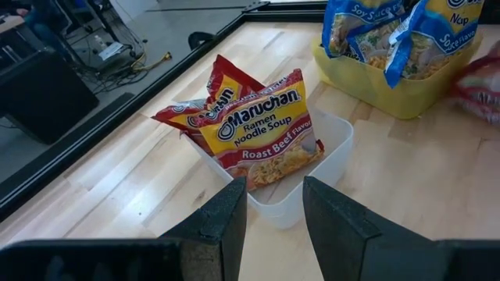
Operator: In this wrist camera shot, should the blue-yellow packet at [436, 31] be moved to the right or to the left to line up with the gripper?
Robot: left
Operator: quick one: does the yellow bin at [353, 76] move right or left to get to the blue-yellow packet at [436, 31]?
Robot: right
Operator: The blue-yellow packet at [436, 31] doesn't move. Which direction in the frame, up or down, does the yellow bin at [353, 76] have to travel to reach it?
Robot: up
